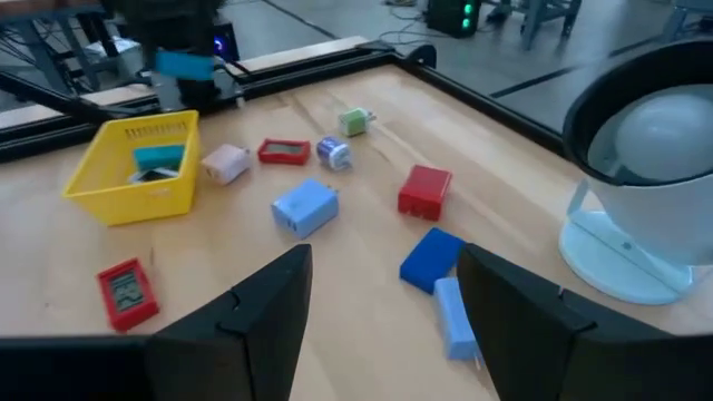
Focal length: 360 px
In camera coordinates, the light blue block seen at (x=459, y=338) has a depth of 26 centimeters.
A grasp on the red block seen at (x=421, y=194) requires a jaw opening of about 4 centimeters.
